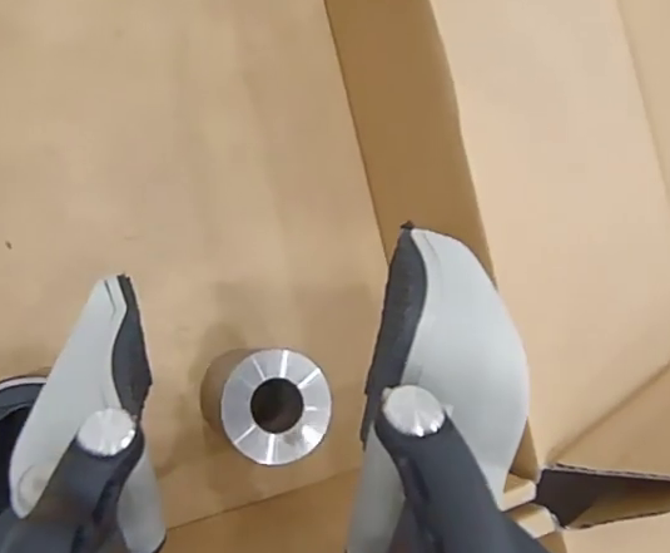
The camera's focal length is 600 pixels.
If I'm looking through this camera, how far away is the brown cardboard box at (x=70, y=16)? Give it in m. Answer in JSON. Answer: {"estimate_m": 0.232}
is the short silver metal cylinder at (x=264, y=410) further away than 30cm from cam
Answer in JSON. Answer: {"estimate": false}
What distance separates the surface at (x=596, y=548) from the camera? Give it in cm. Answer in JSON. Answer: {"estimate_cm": 22.1}
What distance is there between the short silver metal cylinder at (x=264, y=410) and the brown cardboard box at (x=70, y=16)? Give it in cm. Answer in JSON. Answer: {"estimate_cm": 17.4}
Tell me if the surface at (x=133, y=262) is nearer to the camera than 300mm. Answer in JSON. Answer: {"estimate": true}
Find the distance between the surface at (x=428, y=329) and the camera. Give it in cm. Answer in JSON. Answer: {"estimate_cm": 10.4}
